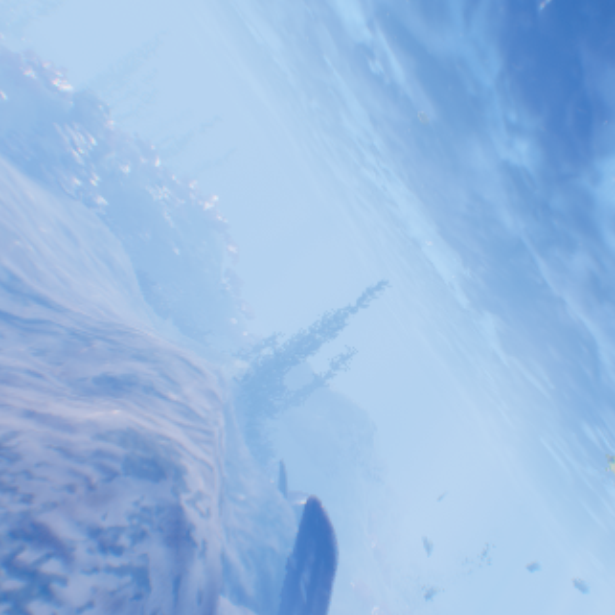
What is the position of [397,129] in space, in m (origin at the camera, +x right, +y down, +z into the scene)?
(3.74, -7.14, 24.49)

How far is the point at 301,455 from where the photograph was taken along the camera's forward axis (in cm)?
3275

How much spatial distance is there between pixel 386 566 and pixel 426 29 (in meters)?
28.4

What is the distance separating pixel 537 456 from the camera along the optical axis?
140ft

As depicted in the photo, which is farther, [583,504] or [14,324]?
[583,504]

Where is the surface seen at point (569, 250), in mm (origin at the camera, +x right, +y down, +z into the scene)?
(7409, -1610, 16425)

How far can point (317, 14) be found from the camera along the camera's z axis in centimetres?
2492

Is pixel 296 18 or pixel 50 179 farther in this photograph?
pixel 296 18

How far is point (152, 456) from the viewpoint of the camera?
810 cm

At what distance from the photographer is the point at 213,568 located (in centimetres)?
827

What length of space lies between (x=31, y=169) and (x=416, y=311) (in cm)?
3539

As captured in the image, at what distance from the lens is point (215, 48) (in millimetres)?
66616

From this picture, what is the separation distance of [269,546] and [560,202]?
1158 cm

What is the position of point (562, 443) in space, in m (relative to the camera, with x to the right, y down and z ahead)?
(14.31, 7.60, 32.53)

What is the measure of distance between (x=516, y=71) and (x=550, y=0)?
2621mm

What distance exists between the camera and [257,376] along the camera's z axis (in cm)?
2432

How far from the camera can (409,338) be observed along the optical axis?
7366 centimetres

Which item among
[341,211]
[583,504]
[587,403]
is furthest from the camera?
[341,211]

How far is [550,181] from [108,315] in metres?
11.8

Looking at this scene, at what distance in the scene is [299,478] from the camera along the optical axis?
31.1 m

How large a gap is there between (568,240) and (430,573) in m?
49.0

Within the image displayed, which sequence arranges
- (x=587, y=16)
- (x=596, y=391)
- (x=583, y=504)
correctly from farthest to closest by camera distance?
1. (x=583, y=504)
2. (x=596, y=391)
3. (x=587, y=16)

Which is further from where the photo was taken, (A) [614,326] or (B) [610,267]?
(A) [614,326]
